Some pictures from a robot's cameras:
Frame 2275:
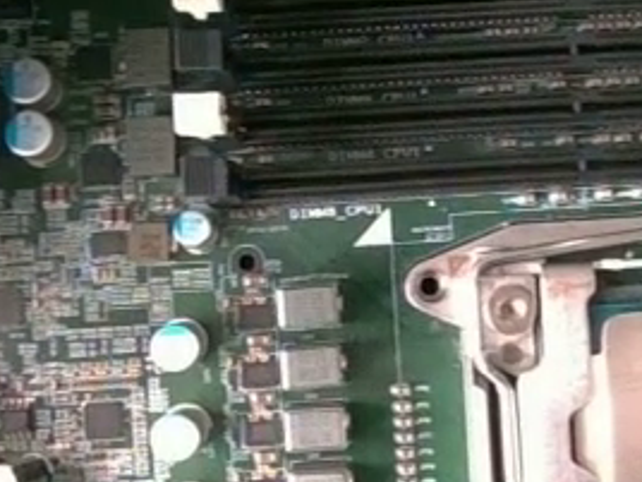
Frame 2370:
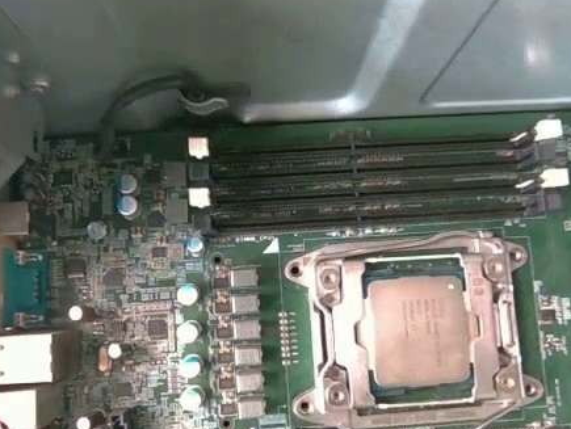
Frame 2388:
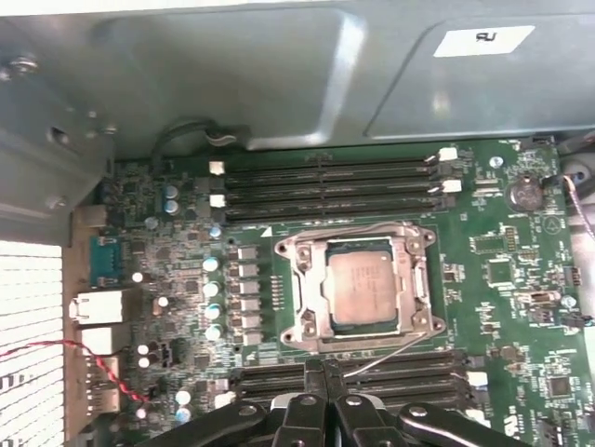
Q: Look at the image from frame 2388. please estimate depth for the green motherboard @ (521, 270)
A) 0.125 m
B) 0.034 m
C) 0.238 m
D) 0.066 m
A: C) 0.238 m
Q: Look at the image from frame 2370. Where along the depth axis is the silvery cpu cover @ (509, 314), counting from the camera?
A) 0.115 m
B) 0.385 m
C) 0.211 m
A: C) 0.211 m
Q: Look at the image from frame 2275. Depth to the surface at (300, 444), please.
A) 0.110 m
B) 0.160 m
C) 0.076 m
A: B) 0.160 m
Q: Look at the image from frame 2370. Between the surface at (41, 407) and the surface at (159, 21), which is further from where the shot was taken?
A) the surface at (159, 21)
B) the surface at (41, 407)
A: B) the surface at (41, 407)
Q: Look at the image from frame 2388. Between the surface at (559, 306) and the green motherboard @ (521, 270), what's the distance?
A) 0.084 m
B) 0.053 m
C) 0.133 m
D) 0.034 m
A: D) 0.034 m
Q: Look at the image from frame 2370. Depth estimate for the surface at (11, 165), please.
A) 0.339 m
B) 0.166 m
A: B) 0.166 m
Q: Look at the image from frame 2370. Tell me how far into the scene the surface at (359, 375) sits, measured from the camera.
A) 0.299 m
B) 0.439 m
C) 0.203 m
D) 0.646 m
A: C) 0.203 m
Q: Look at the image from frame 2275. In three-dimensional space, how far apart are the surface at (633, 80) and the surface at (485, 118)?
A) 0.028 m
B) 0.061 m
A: A) 0.028 m
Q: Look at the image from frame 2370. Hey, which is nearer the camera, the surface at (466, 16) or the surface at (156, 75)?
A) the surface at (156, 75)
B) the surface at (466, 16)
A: B) the surface at (466, 16)
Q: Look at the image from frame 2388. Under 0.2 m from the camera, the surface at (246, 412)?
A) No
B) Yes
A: B) Yes
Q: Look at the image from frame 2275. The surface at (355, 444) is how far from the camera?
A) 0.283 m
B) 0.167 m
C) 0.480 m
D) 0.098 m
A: B) 0.167 m
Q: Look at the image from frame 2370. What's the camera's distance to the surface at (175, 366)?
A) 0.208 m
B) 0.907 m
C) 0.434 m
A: A) 0.208 m
